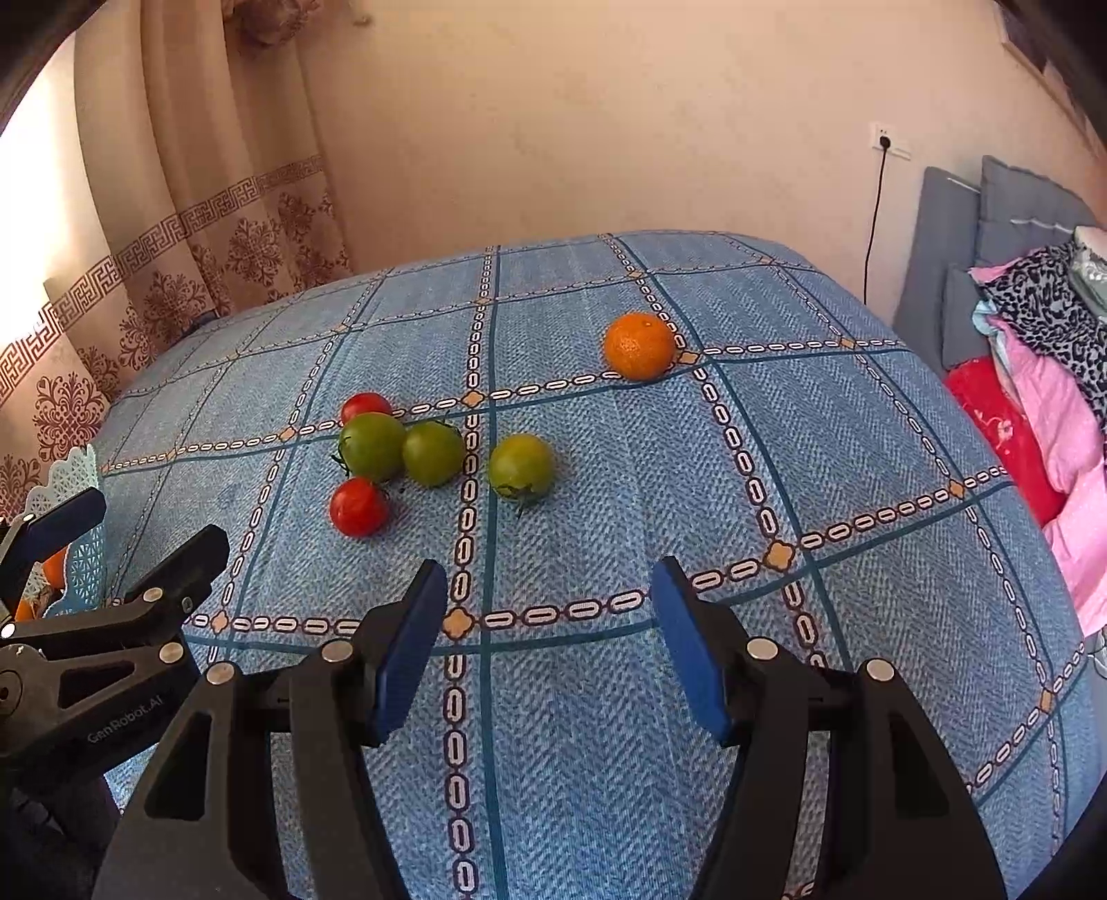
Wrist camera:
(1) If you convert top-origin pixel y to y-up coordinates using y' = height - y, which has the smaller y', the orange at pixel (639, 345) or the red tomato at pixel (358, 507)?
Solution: The red tomato.
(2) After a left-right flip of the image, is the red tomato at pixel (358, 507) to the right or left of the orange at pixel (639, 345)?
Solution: Right.
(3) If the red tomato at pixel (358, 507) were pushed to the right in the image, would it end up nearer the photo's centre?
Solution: Yes.
